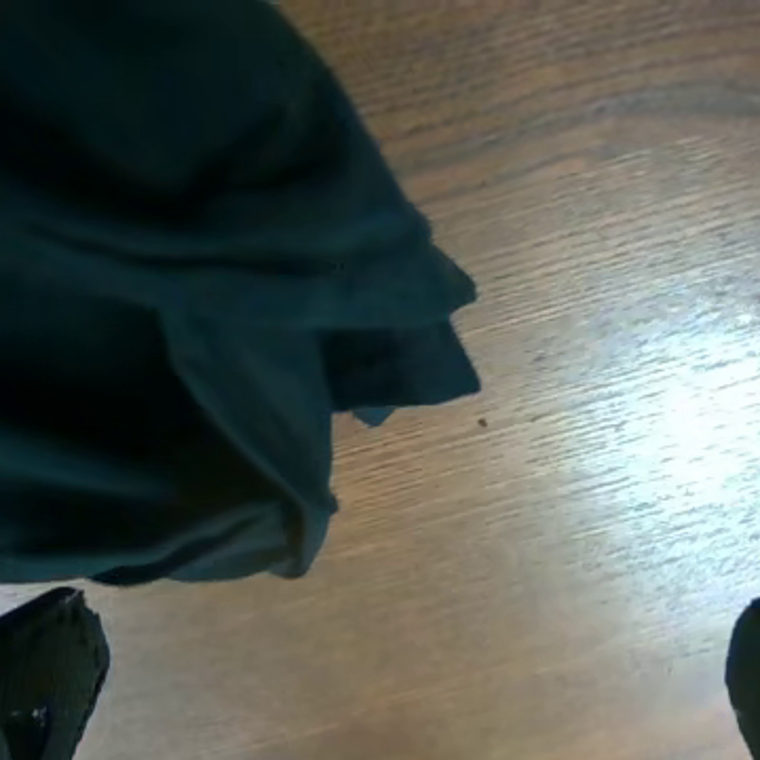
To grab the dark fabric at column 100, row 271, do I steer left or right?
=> left
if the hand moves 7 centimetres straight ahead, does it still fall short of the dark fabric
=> yes
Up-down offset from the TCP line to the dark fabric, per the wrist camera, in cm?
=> up by 1.9
